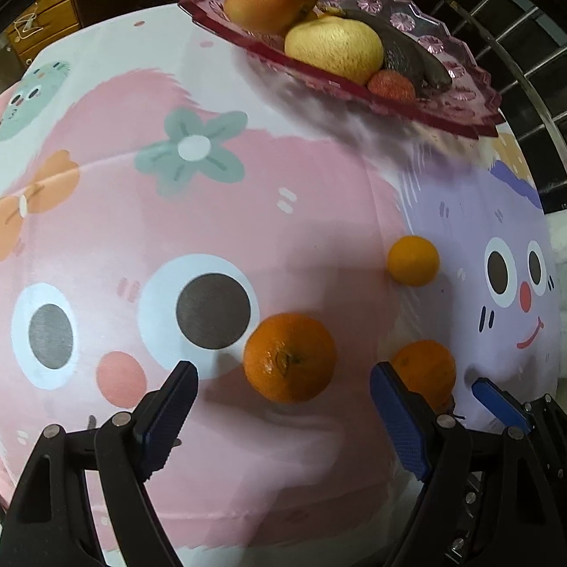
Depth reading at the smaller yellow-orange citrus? 13.7 cm
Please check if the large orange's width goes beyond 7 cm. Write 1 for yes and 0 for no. 0
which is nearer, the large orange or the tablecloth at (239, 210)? The large orange
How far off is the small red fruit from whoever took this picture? 11.8 cm
